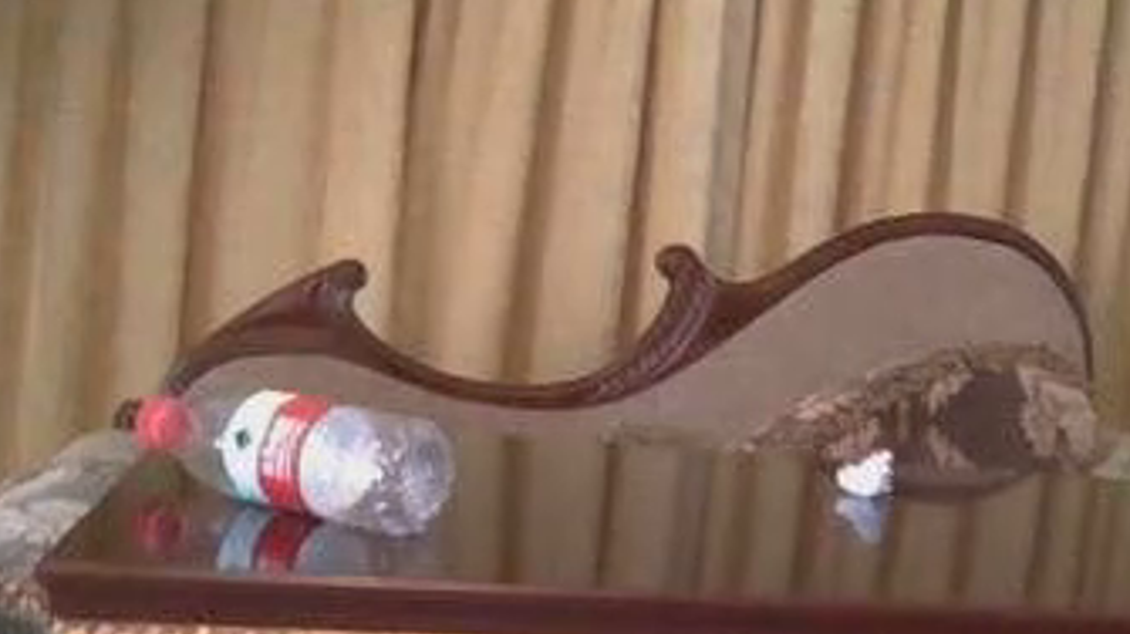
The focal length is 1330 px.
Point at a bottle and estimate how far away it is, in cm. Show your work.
Position in the image: (271, 446)
Edges: (283, 507), (306, 394)
Size in the image = √((306 - 283)² + (507 - 394)²) = 115 px
Physical size ≈ 6.3 cm
Depth = focal length × physical size / size in the image = 1330 × 6.3 / 115 = 72.9 cm
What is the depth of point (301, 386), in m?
2.062
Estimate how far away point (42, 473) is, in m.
1.735
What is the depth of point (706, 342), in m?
2.341
